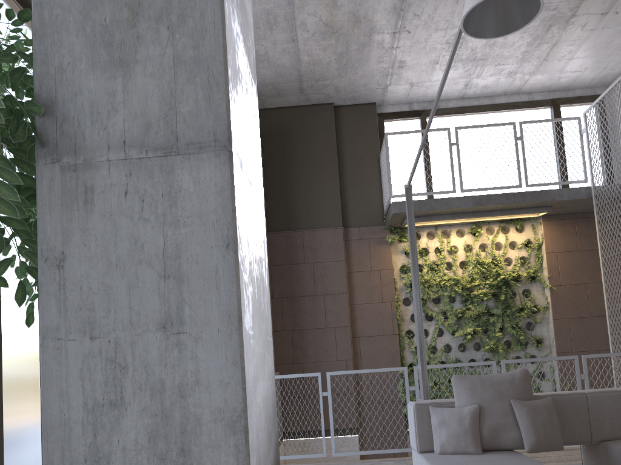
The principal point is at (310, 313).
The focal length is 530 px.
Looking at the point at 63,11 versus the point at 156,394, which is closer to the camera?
the point at 156,394

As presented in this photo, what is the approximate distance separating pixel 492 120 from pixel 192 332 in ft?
28.2

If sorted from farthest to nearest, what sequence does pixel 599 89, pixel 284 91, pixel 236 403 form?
pixel 599 89 > pixel 284 91 > pixel 236 403

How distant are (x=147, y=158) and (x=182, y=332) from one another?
0.36 metres

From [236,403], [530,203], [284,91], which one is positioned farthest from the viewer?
[284,91]

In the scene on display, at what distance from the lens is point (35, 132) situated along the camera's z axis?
1.09 m

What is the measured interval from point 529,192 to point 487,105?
2.03 meters

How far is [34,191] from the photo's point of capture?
116 centimetres

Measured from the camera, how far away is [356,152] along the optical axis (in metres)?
8.34

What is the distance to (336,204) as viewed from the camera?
8.15 meters

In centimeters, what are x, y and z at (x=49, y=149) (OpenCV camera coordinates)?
(-53, -33, 109)

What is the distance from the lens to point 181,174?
1067mm

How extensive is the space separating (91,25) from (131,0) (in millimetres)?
98

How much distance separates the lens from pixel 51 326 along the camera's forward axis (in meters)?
1.05

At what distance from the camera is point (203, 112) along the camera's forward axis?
3.53ft

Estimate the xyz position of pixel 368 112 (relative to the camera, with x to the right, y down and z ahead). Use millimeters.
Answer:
(912, -3159, 8378)

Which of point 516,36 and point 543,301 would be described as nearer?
point 516,36

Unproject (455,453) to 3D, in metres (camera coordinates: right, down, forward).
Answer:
(0.99, 0.97, 3.66)

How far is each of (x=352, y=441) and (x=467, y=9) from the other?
607 cm

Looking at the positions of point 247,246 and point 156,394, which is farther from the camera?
point 247,246

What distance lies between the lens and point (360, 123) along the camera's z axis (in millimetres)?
8371

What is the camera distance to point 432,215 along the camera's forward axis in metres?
7.58

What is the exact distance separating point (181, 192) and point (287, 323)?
22.9ft
